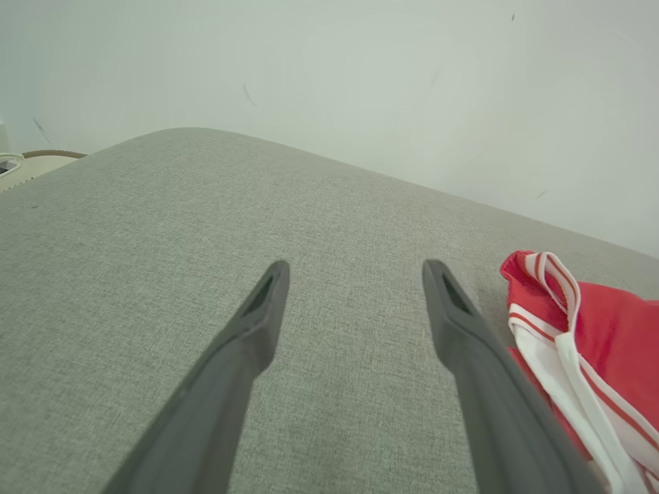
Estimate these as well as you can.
Tell me the distance from the viewpoint to the surface at <66, 73>. 24.9 inches
Is the surface at <438, 186> nearer the camera than the surface at <375, 31> is? Nope
How far away from the viewer does the surface at <630, 170> sit? 20.9 inches
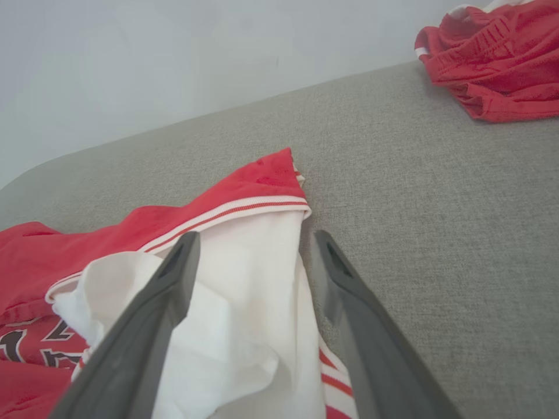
Tell me the distance from the viewpoint to the white cloth seen at <254, 302>. 5.4 inches
Is the surface at <383, 361> nearer the camera than the surface at <513, 388> is? Yep
How far away from the viewer does the surface at <257, 223> sit? 6.7 inches
